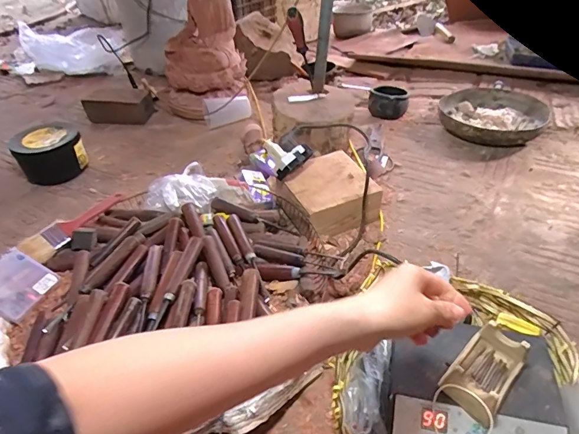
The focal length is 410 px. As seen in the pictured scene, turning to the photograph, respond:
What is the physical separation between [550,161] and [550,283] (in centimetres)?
37.0

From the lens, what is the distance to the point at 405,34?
5.053 feet

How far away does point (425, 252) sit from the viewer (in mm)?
705

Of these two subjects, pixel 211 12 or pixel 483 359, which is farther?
pixel 211 12

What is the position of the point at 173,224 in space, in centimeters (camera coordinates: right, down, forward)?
(-20.2, 1.4, 70.3)

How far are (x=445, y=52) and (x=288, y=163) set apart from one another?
0.927 m

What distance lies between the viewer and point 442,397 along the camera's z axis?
437mm

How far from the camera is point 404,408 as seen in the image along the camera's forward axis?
44.1cm

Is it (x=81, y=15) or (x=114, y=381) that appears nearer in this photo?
(x=114, y=381)

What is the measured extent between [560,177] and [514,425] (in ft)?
2.007

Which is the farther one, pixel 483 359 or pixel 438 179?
pixel 438 179

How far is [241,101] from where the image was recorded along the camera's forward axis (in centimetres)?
106.6

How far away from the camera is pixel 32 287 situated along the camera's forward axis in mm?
625

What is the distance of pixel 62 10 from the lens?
2.011m

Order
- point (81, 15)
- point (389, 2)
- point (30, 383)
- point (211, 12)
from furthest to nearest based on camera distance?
point (389, 2) > point (81, 15) > point (211, 12) > point (30, 383)

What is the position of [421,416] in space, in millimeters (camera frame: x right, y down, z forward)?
(141, 214, 434)

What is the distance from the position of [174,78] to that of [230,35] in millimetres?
208

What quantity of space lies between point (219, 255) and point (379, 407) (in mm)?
330

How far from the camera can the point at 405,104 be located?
106.2 centimetres

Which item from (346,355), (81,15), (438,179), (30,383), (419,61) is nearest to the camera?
(30,383)

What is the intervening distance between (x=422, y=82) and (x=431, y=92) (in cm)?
7.6

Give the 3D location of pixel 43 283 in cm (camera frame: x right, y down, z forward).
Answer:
(-38.0, 10.3, 62.6)

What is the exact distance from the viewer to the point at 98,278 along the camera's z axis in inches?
24.18
